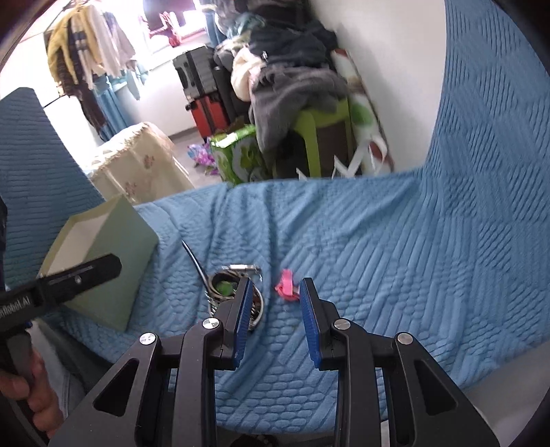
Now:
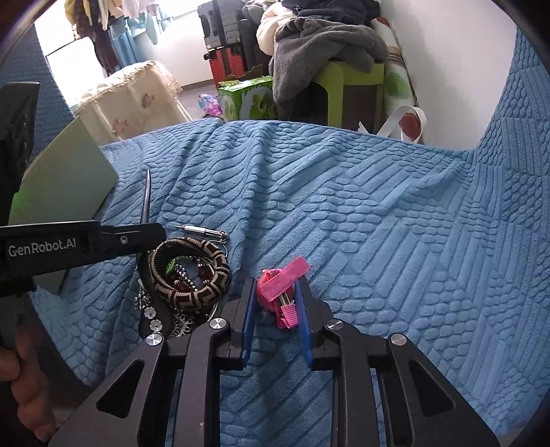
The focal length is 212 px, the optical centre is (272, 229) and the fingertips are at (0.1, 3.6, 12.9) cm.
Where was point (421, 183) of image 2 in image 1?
[377, 207]
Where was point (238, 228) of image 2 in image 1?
[265, 262]
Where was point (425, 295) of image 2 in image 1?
[384, 278]
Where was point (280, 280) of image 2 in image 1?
[284, 285]
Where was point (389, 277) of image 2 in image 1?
[357, 272]
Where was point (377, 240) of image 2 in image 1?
[347, 253]
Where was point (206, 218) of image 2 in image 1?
[243, 259]
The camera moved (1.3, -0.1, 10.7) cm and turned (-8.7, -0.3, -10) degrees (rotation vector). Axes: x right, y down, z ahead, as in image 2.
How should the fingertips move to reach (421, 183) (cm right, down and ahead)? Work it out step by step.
Same point in image 1: (377, 207)
Lens distortion: too large to triangulate
Depth ≈ 16.7 cm
Right of the camera ≈ 14.6 cm
Down from the camera ≈ -4.5 cm
From the fingertips = (right, down, depth) − fingertips = (14.6, -4.5, 16.7) − (0.1, 3.6, 12.9) = (14.5, -8.1, 3.8) cm
Is that point where the fingertips would close? no
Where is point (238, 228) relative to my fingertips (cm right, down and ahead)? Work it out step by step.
Same point in image 1: (265, 262)
Lens distortion: small
Without the rotation = (265, 262) rotated by (8.7, 0.3, 10) degrees = (263, 228)
Parallax in x = 263 − 238 = 25 px
Pixels from centre = 263 − 272 = -9 px
Depth = (focal length × move right − pixels from centre × move ahead) ÷ parallax = (212 × 1.3 − (-9) × 10.7) ÷ 25 = (275.6 − (-96.3)) ÷ 25 = 371.9 ÷ 25 = 14.9 cm
Right of the camera = (x − centre x) × depth ÷ focal length = (238 − 272) × 14.9 ÷ 212 = -2.4 cm
Down from the camera = (y − centre y) × depth ÷ focal length = (228 − 229) × 14.9 ÷ 212 = -0.1 cm
From the fingertips = (right, down, depth) − fingertips = (-2.4, -0.1, 14.9) − (0.1, 3.6, 12.9) = (-2.5, -3.7, 2.0) cm
Is that point where the fingertips would close? no
